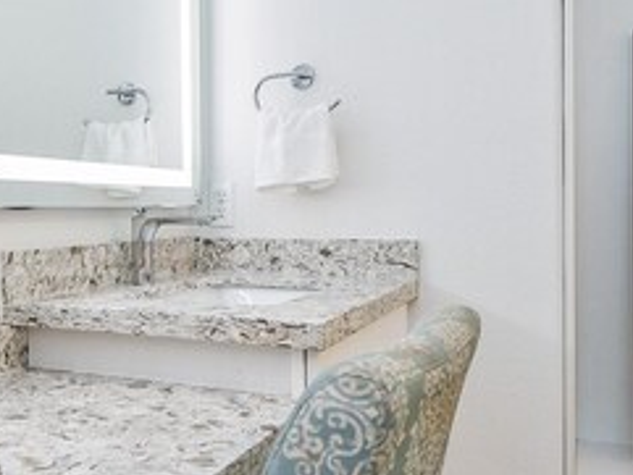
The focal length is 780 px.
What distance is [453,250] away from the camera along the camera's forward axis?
197 cm

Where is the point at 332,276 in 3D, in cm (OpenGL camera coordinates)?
(3, -10, -205)

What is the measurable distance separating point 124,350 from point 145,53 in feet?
2.89

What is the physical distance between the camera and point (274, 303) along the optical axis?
1663 millimetres

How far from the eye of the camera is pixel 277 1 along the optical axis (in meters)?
2.10

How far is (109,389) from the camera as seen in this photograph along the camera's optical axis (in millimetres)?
1351

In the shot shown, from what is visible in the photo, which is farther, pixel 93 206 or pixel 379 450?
pixel 93 206

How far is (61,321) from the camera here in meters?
1.42

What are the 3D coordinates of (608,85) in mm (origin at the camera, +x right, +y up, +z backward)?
(759, 412, -2209)

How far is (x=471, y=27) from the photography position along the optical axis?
6.32 ft

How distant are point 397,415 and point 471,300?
127 centimetres

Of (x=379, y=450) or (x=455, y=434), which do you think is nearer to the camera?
(x=379, y=450)

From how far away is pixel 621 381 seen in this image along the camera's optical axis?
7.27 ft

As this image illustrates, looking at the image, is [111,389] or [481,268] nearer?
[111,389]

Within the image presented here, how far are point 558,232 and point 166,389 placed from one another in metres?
0.99

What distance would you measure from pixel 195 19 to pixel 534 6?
883mm

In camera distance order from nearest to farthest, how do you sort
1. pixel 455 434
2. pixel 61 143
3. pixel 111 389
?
1. pixel 111 389
2. pixel 61 143
3. pixel 455 434

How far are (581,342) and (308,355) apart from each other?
1.14 meters

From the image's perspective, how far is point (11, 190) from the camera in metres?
1.46

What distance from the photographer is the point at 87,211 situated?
1.73m

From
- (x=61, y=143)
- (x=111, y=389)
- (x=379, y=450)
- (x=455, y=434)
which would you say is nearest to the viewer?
(x=379, y=450)

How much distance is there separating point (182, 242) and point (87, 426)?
1016 millimetres

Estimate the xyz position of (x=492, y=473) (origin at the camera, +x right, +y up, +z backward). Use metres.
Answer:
(0.40, -0.55, -1.95)
